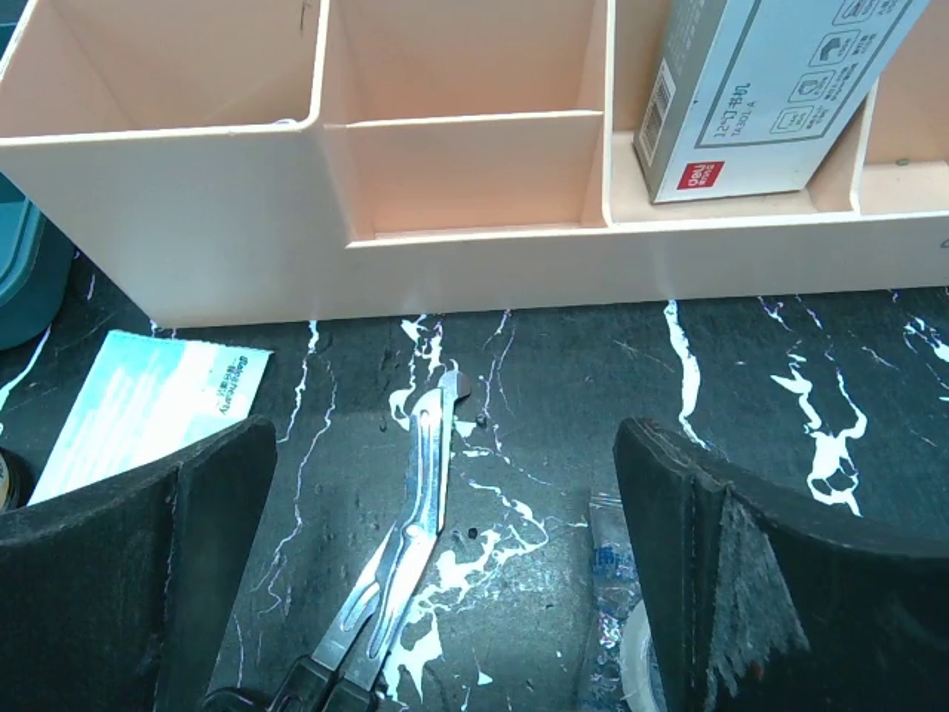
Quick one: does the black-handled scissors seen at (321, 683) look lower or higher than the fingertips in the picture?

lower

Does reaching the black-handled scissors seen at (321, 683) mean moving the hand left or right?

left

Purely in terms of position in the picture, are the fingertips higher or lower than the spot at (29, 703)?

higher

